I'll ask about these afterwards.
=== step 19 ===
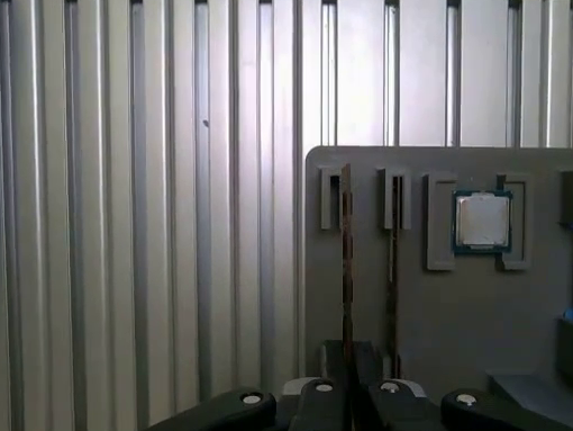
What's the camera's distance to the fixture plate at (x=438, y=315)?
~27.1 cm

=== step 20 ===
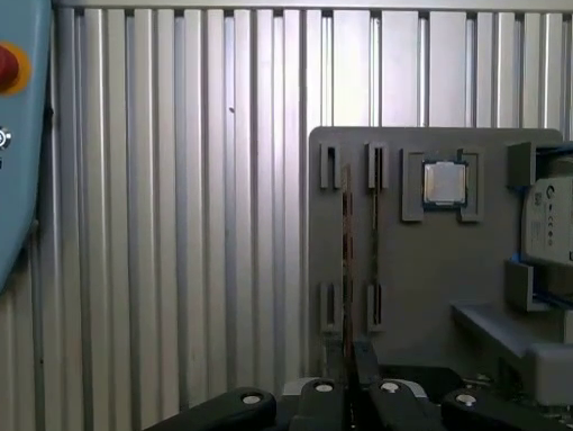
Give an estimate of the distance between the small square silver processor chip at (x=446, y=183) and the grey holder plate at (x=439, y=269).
~7.0 cm

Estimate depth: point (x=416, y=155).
~34.0 cm

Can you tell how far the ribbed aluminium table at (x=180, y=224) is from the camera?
~36.6 cm

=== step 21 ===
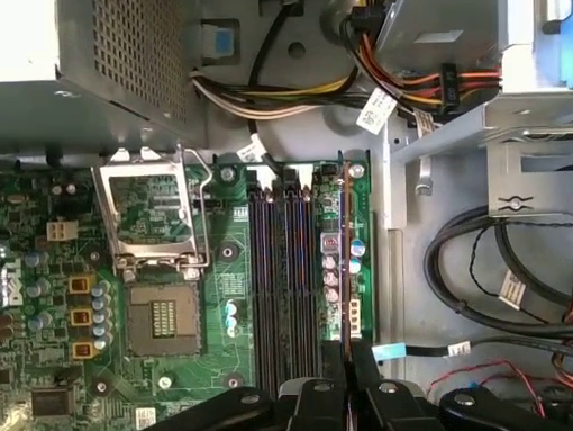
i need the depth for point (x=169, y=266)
~25.2 cm

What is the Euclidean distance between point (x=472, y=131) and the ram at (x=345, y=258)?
~12.9 cm

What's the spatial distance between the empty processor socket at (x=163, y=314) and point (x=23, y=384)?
~9.2 cm

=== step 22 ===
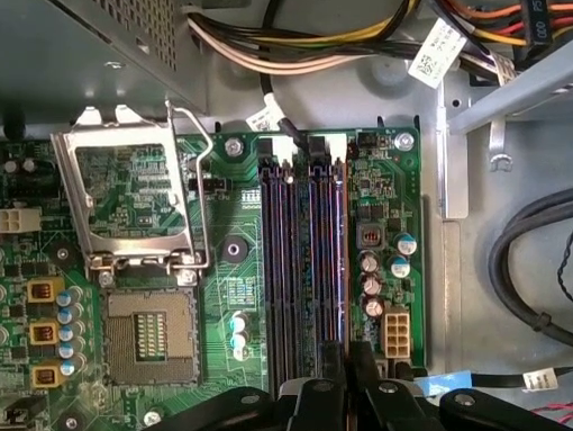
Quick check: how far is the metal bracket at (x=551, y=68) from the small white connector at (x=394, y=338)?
~11.7 cm

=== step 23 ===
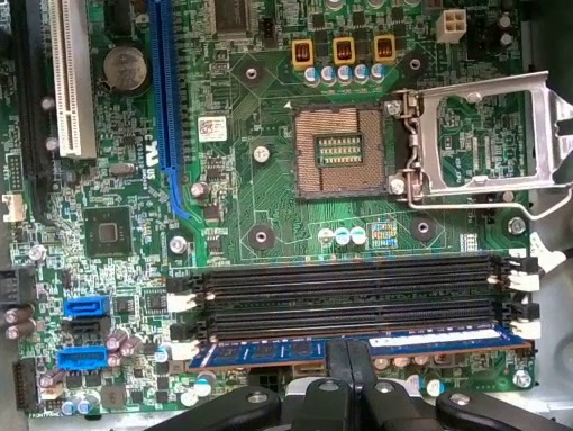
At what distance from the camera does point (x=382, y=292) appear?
~20.0 cm

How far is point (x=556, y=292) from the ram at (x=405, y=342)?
~9.1 cm

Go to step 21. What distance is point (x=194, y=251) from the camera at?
~24.6 cm

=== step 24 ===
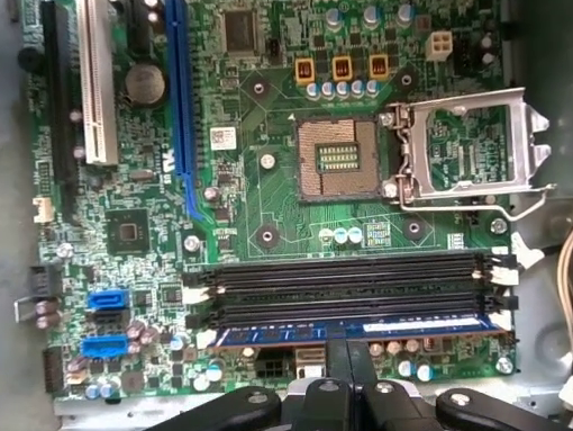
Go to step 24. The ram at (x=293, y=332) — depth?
~21.4 cm

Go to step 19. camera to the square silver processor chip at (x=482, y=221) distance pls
~25.6 cm

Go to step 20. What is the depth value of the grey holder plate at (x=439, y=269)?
~35.1 cm

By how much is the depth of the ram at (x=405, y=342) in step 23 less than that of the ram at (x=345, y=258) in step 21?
6.2 cm

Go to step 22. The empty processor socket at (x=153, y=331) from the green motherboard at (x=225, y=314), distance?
~3.2 cm

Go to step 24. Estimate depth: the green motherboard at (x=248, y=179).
~23.0 cm

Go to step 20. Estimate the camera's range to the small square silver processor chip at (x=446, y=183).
~33.7 cm

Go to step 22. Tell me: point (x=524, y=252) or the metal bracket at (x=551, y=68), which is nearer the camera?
the metal bracket at (x=551, y=68)

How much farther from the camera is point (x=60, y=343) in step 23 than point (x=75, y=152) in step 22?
4.0 cm

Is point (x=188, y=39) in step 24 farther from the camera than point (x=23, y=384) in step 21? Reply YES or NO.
NO

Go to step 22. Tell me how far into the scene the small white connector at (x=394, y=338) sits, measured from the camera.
~17.9 cm

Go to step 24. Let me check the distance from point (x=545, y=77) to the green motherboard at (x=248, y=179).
~14.9 cm

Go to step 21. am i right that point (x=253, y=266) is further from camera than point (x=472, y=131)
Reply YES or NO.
YES

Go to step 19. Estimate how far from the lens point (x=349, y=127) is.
~27.5 cm

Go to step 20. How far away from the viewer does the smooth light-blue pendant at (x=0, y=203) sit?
~33.1 cm

